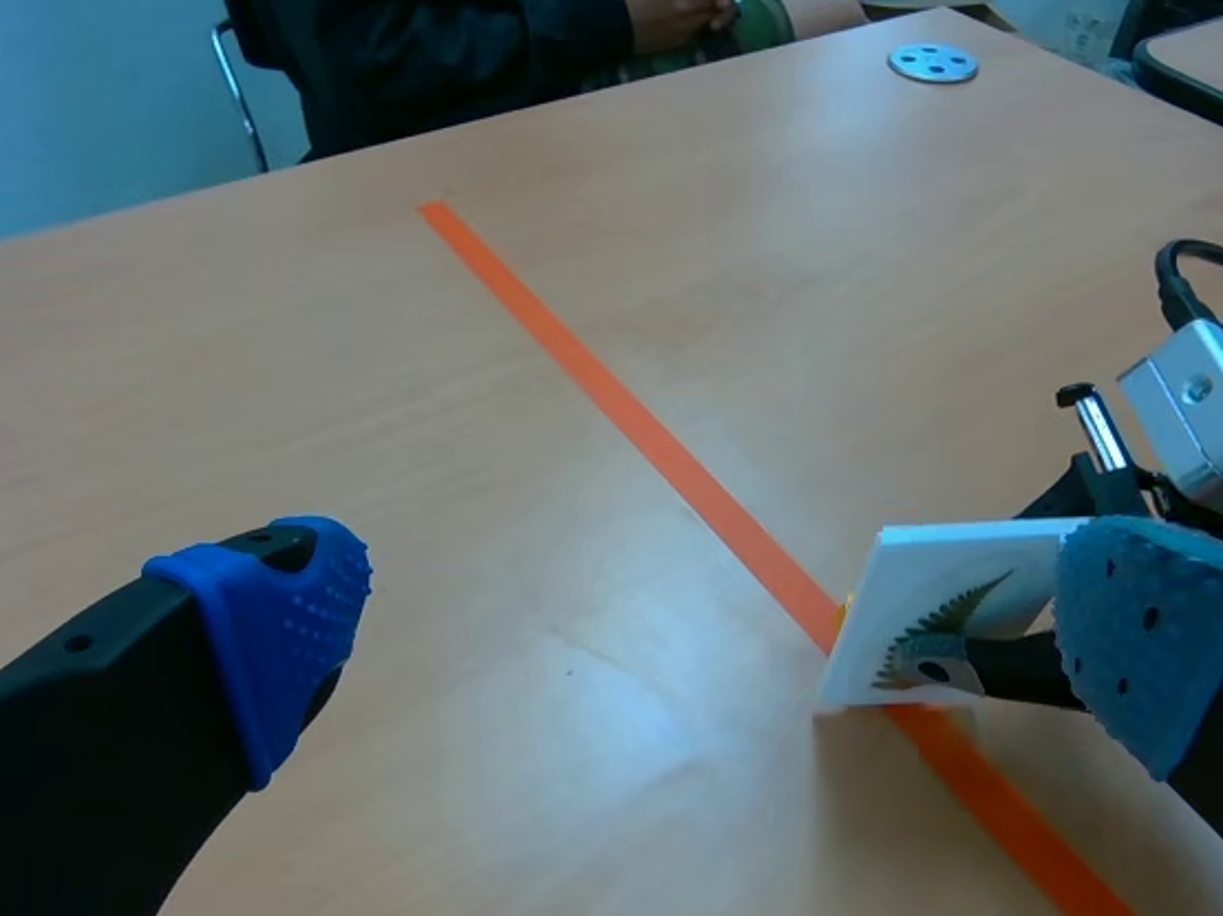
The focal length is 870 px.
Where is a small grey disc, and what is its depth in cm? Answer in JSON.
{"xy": [932, 62], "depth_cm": 68.9}
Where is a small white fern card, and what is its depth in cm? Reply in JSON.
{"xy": [976, 581], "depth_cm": 25.7}
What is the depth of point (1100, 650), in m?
0.100
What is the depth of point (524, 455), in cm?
40.4
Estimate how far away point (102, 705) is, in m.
0.074
